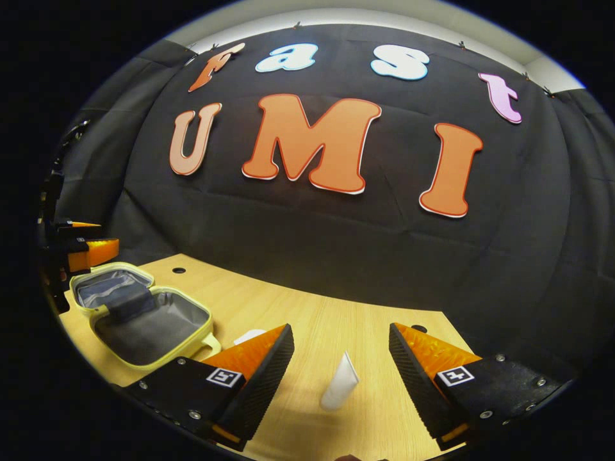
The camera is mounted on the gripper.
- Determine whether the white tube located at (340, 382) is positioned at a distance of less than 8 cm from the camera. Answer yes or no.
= No.
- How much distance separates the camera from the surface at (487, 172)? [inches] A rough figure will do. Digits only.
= 16
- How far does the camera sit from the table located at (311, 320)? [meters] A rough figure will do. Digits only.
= 0.51
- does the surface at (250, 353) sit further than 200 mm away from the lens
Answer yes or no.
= No.
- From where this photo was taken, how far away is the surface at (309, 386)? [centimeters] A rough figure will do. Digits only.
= 28
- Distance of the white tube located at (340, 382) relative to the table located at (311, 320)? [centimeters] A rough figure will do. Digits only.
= 32
